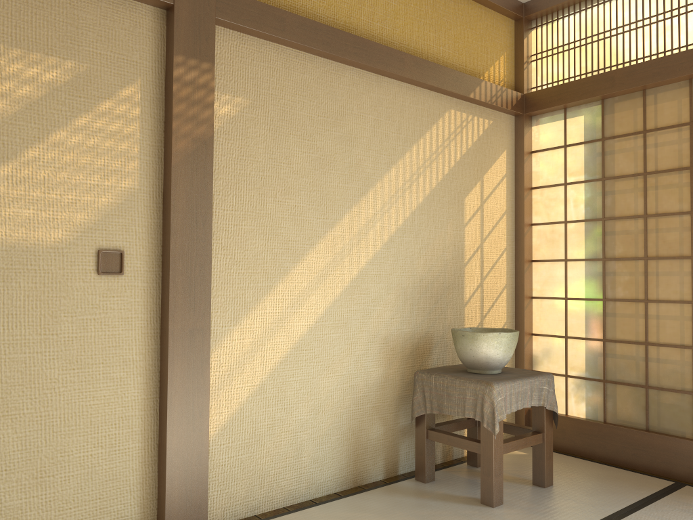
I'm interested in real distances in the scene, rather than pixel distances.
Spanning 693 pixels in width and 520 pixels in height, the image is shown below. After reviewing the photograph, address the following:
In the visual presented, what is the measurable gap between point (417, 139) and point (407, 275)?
2.62 feet

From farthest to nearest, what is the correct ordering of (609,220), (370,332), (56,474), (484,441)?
1. (609,220)
2. (370,332)
3. (484,441)
4. (56,474)

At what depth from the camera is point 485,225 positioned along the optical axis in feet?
12.8

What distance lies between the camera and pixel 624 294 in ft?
11.9

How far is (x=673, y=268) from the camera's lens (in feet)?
11.2

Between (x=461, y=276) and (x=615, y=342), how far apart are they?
3.28ft

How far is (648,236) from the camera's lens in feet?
11.5

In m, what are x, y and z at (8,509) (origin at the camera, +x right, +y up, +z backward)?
(-1.20, -0.89, -2.14)

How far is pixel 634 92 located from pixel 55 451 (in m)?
3.57

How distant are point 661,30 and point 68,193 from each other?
3.32 meters

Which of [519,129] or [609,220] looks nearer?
[609,220]

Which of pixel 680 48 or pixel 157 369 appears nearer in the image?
pixel 157 369

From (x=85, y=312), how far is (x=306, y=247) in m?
1.09

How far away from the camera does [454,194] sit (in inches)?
147

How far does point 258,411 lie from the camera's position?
280 cm

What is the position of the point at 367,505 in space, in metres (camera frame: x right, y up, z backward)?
(0.10, -1.18, -2.88)

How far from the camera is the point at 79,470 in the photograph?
2296mm

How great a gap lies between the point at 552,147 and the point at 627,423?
1801mm

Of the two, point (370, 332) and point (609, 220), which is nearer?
point (370, 332)

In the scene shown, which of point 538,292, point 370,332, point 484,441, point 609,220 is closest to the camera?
point 484,441

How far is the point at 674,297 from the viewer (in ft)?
11.2

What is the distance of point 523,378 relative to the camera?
3.03 metres

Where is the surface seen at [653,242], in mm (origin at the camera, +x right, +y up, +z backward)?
(1788, 101, -3496)
